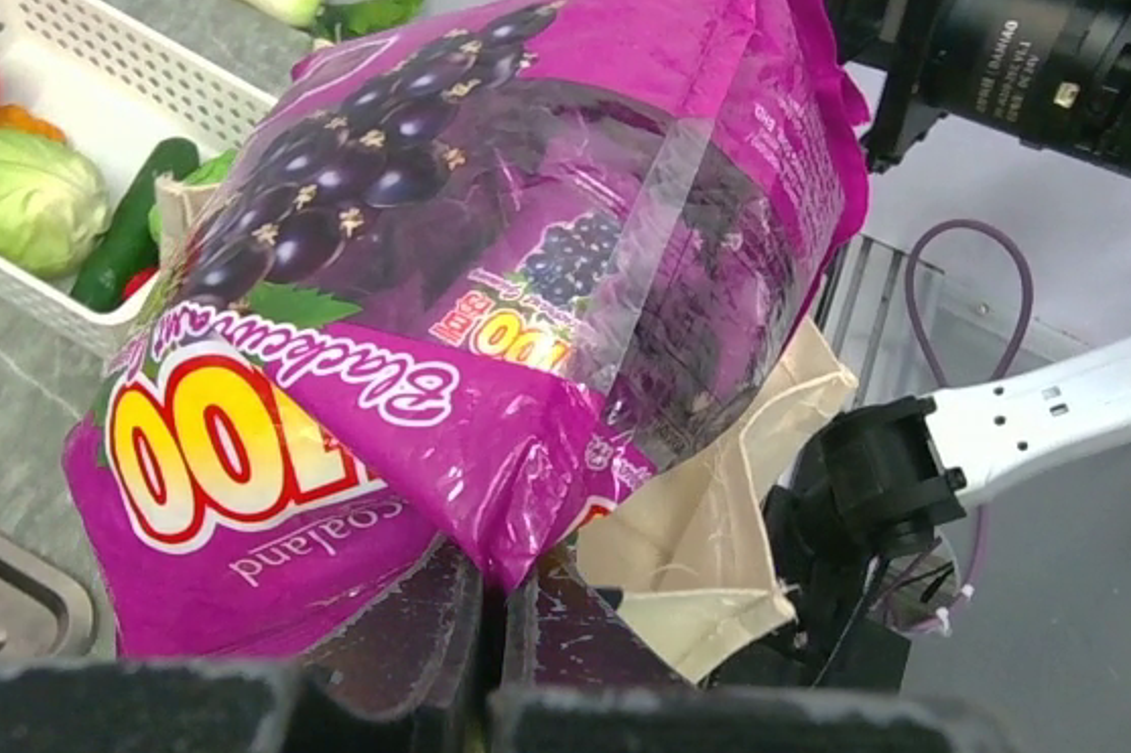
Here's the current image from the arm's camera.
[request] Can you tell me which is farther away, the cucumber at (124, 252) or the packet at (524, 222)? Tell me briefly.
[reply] Farther: the cucumber
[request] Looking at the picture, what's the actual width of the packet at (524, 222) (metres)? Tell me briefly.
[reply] About 0.15 metres, judging by the image.
